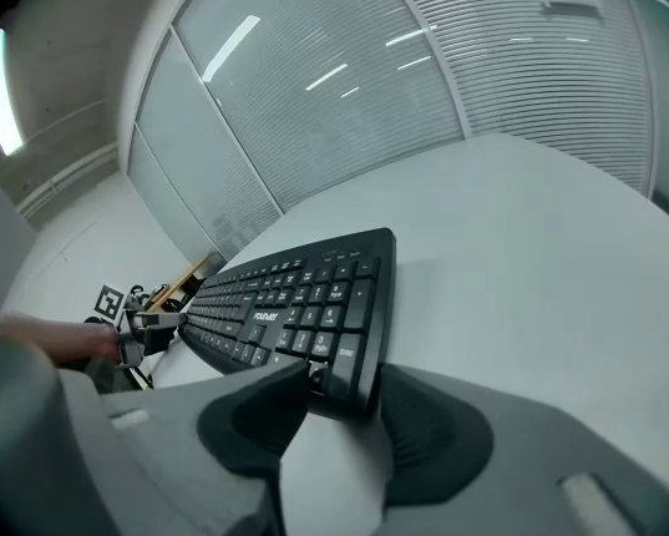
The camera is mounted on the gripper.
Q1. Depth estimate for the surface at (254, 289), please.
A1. The depth is 16.9 centimetres.

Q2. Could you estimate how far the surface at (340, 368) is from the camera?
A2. 9.9 centimetres.

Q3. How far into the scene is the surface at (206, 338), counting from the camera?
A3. Its depth is about 17.0 centimetres.

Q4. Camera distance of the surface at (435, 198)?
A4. 26.0 centimetres.

